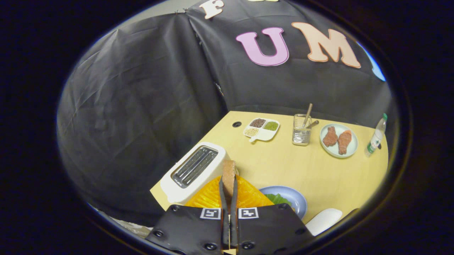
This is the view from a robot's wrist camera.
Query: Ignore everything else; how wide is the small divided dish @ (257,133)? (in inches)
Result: 6.8 inches.
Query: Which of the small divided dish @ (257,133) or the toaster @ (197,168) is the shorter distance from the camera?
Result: The toaster.
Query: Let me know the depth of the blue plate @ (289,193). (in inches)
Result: 10.3 inches.
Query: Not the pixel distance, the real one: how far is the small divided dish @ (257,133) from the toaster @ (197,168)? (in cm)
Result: 34.1 centimetres.
